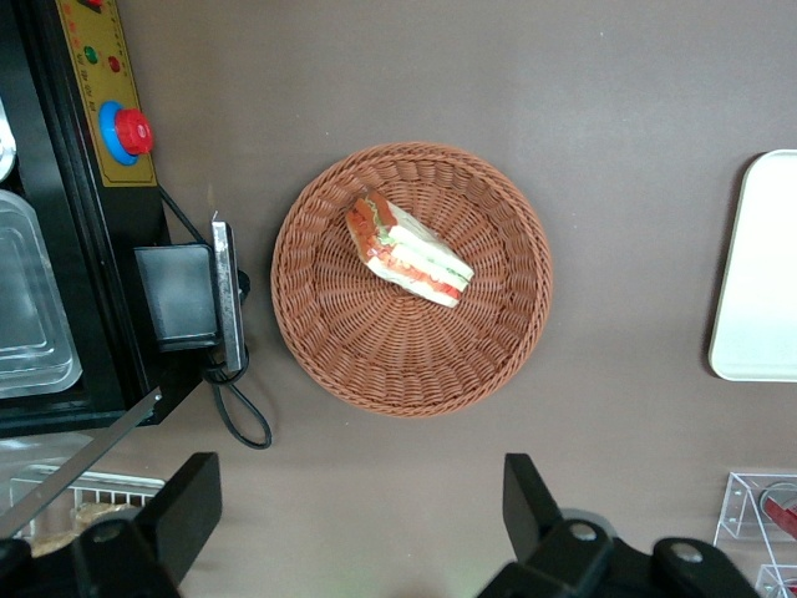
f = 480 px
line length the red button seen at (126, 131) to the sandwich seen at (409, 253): 28.5 cm.
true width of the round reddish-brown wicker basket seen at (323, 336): 29.3 cm.
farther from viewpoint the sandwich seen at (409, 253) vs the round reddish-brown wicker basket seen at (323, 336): The round reddish-brown wicker basket.
